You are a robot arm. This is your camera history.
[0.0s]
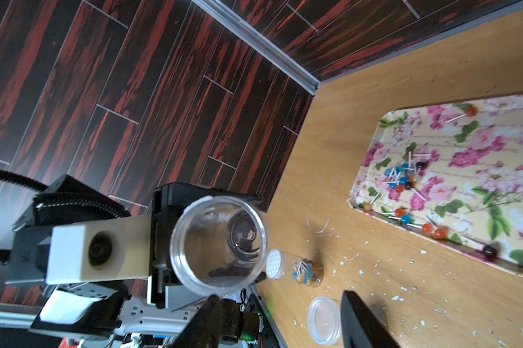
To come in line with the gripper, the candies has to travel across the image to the left.
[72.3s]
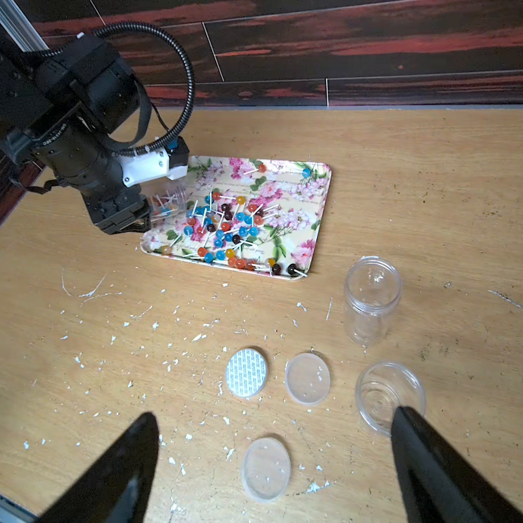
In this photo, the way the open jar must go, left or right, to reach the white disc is left.
